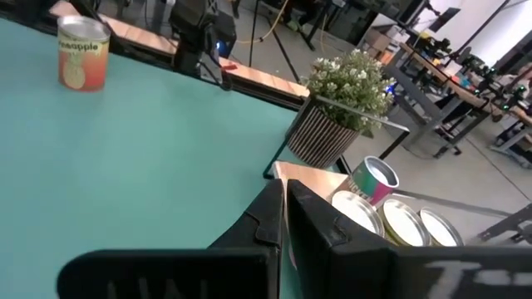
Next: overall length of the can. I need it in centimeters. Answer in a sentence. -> The true length of the can, not its pixel size, is 11.4 centimetres.
